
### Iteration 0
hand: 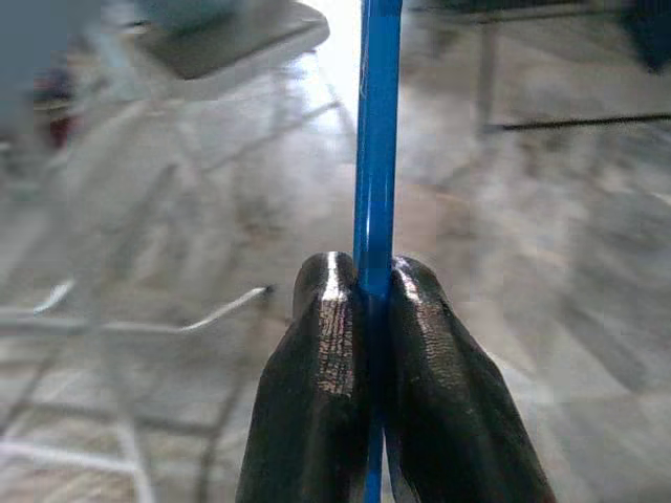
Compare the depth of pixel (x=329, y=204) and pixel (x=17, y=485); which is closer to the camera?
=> Pixel (x=17, y=485).
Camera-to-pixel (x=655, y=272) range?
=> 35.0 inches.

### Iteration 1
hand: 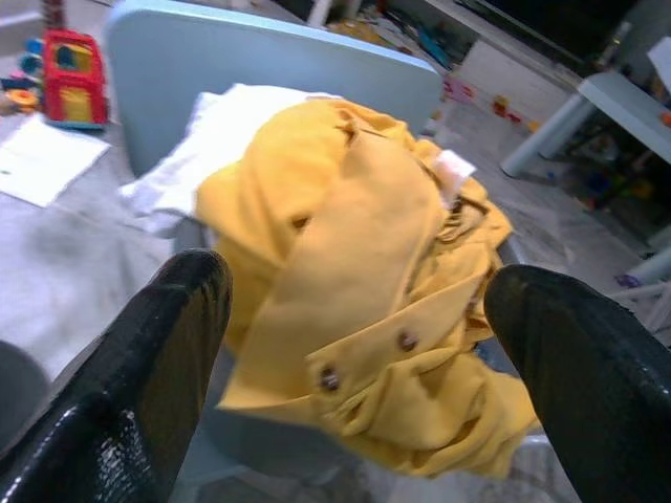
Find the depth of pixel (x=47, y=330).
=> 32.1 inches.
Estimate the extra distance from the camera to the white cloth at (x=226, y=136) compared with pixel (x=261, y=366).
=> 3.3 inches.
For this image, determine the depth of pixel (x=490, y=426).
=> 9.6 inches.
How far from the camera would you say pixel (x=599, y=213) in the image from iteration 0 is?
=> 38.8 inches.
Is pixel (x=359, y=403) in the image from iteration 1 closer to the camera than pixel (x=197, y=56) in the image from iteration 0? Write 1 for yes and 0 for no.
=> 1
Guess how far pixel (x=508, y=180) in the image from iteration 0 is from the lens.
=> 42.4 inches.
